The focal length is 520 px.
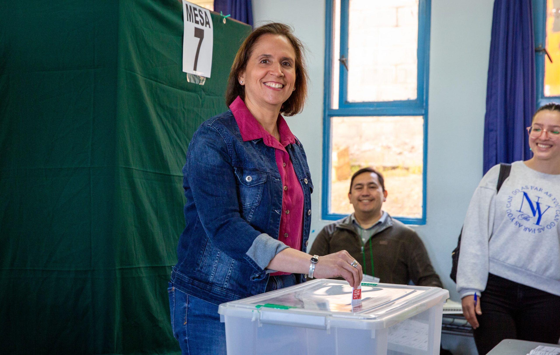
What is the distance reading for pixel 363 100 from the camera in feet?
12.2

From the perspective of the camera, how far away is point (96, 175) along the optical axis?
2266 mm

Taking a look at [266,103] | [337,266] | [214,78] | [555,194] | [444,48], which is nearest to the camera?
[337,266]

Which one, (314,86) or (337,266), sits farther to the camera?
(314,86)

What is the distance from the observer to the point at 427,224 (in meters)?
3.45

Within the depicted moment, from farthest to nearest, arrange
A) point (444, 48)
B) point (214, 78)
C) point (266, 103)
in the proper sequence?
1. point (444, 48)
2. point (214, 78)
3. point (266, 103)

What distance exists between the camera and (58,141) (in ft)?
7.50

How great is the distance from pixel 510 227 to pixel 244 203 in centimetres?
150

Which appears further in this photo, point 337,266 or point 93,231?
point 93,231

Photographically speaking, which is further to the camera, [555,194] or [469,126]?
[469,126]

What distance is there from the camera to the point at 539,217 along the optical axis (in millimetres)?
2217

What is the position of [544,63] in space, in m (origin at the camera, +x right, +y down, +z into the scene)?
(1.66, -0.71, 3.29)

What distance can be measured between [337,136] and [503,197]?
1.61 meters

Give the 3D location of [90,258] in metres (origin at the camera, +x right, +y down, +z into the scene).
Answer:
(-0.82, 0.35, 2.26)

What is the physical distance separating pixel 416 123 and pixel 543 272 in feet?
5.24

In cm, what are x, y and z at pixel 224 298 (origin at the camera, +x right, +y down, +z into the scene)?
(-13, 28, 120)

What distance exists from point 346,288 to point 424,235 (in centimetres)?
233

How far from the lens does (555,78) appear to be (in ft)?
10.8

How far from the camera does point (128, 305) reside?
2326 millimetres

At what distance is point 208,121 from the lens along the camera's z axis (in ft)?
4.11

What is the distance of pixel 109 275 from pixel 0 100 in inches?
36.4

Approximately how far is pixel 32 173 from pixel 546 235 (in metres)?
2.22

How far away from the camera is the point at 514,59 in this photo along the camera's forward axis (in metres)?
3.20
